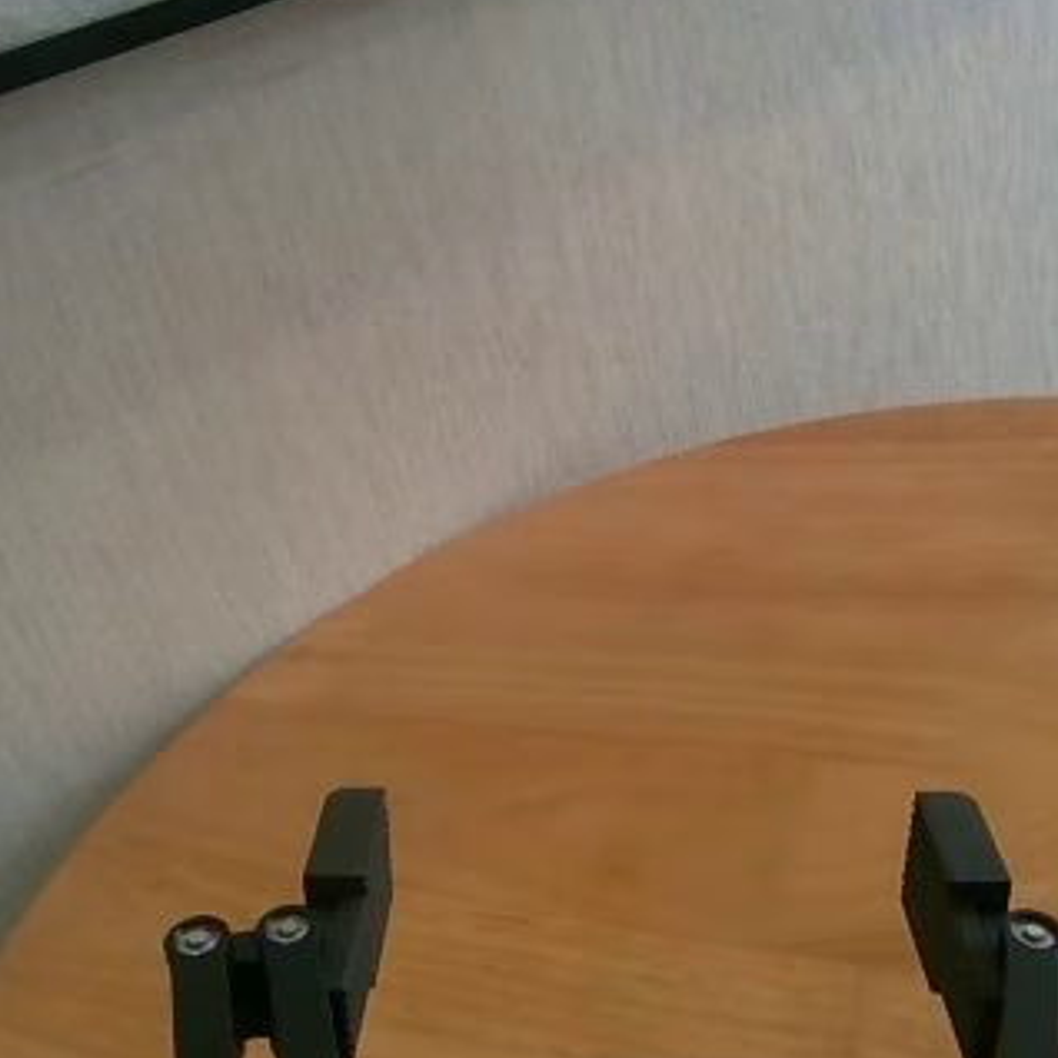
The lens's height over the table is 290 millimeters.
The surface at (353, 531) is 27 millimeters above the table.
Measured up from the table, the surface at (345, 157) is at 173 millimeters.
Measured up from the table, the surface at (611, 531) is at 0 millimeters.
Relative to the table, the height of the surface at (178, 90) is 217 millimeters.
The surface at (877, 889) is 0 millimeters above the table.
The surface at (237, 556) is 45 millimeters above the table.
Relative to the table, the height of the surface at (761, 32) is 151 millimeters.
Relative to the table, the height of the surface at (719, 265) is 54 millimeters.
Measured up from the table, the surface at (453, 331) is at 88 millimeters.
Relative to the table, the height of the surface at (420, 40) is 204 millimeters.
